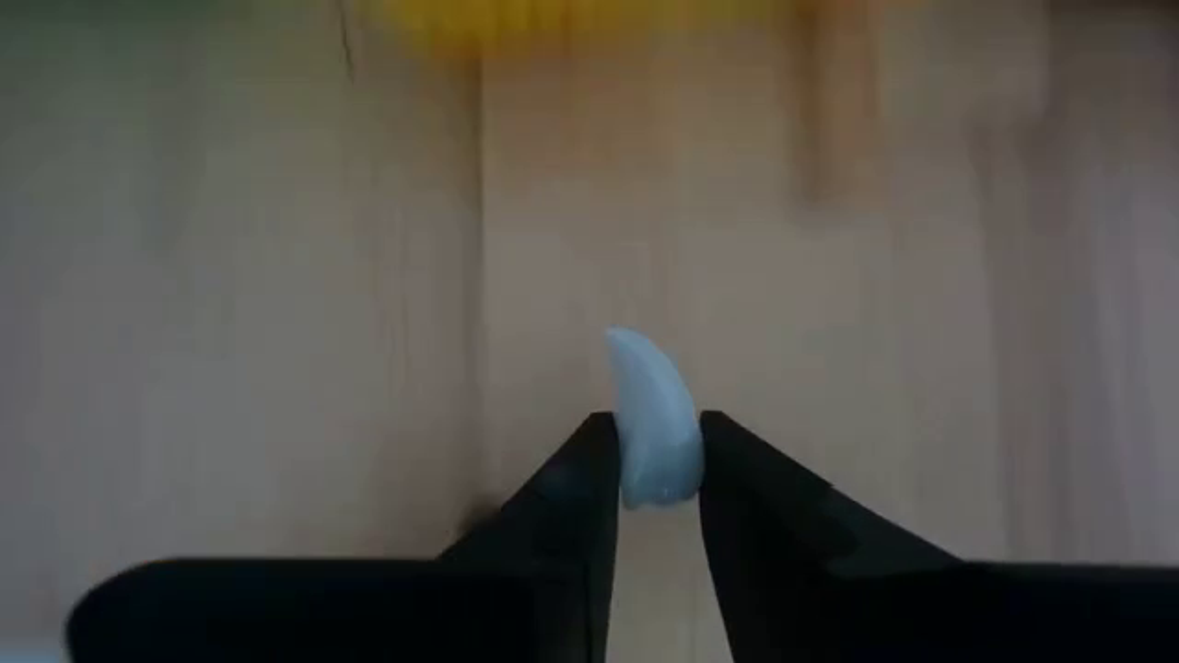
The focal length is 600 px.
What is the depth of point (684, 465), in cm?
10.4
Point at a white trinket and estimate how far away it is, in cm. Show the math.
Pixel: (649, 415)
Endpoints: (650, 340), (665, 505)
Apparent size = √((665 − 650)² + (505 − 340)²) = 166 px
Actual size ≈ 3.1 cm
Distance = focal length × actual size ÷ apparent size = 600 × 3.1 ÷ 166 = 11.2 cm
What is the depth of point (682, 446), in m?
0.106
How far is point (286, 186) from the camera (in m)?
0.132
